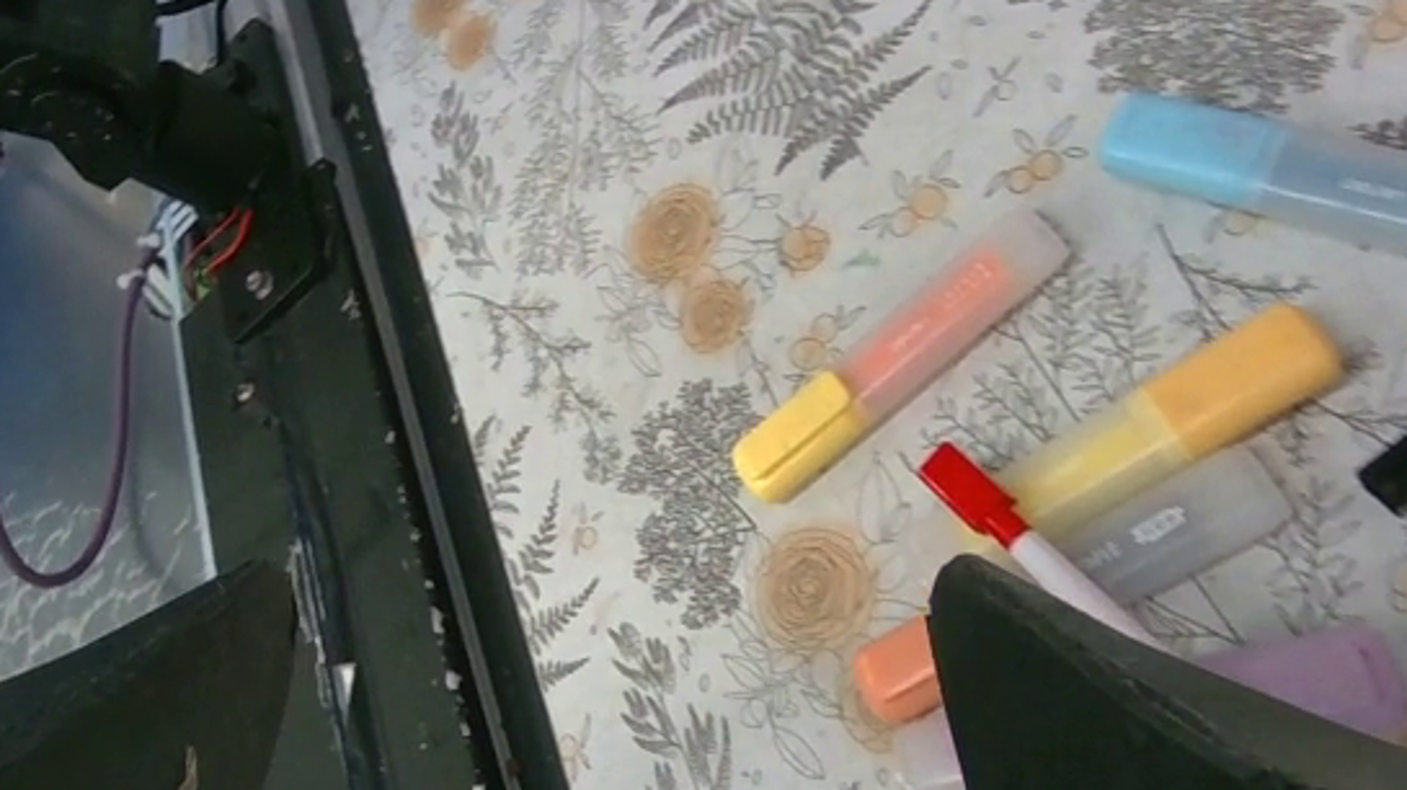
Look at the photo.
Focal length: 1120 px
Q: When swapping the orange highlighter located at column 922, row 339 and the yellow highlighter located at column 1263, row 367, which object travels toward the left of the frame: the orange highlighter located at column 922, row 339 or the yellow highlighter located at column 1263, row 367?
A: the yellow highlighter
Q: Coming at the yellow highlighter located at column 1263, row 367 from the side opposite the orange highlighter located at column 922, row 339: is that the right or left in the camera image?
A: right
